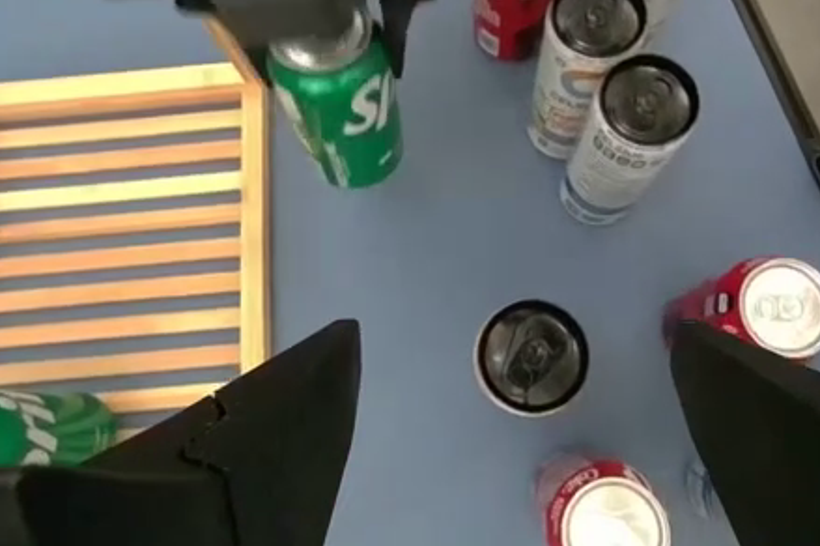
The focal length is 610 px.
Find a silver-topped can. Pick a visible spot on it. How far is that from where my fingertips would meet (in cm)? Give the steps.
Where the fingertips would meet: pixel (517, 348), depth ~ 11.0 cm
Silver-topped can: pixel (533, 358), depth ~ 29.7 cm
Ahead = object depth - fingertip depth = 29.7 - 11.0 = 18.7 cm
Right of the fingertips ~ 2.5 cm
Down from the fingertips ~ 3.8 cm
Distance = sqrt(ahead**2 + right**2 + down**2) = sqrt(18.7**2 + 2.5**2 + 3.8**2) = 19.2 cm
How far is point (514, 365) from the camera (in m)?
0.30
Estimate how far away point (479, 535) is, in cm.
41.7
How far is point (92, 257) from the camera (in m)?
0.46
